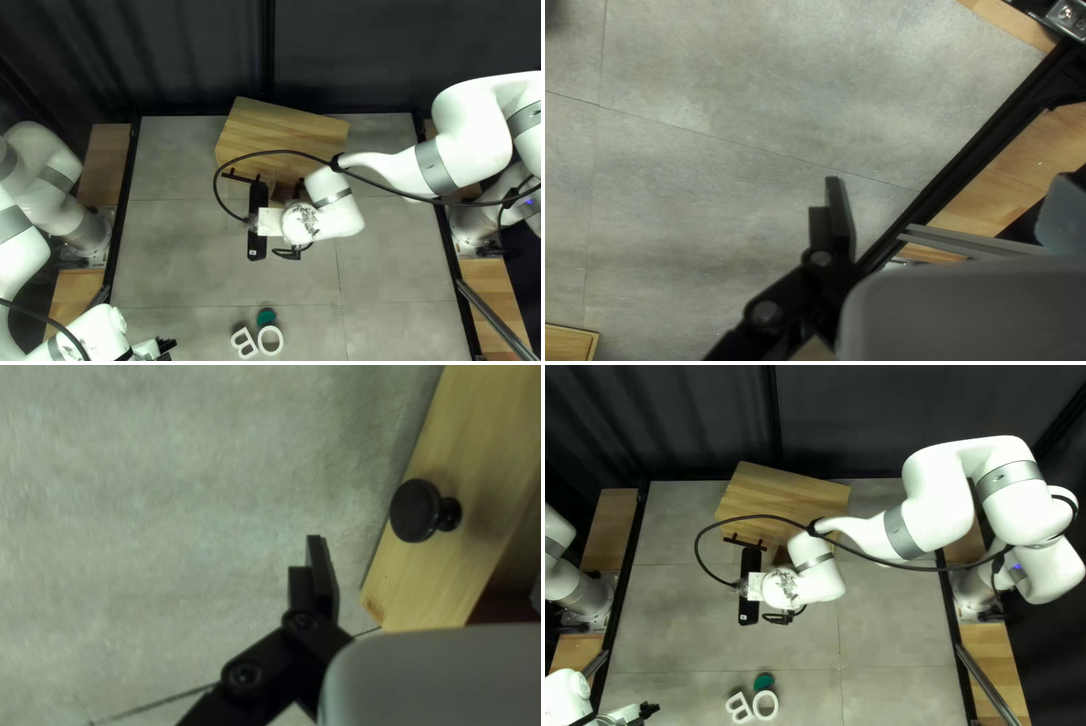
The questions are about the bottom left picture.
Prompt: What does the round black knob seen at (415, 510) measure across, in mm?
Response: roughly 30 millimetres

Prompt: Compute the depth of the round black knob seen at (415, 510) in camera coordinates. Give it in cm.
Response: roughly 18.3 centimetres

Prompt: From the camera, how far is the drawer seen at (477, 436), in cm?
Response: roughly 18.0 centimetres

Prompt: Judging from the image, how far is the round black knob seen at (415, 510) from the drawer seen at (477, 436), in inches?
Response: roughly 1.7 inches

